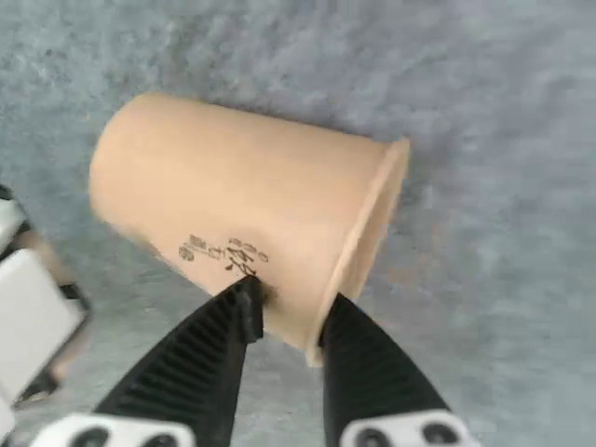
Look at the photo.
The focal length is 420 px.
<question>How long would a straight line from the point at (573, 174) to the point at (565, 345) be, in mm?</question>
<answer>around 97 mm</answer>
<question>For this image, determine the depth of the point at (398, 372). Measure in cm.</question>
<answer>around 9.2 cm</answer>
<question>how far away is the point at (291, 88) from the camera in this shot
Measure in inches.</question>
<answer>around 6.2 in</answer>
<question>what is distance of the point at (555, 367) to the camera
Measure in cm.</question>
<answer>around 22.4 cm</answer>
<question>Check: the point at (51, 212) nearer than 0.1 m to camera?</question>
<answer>nope</answer>
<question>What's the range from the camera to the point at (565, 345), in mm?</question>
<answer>around 217 mm</answer>
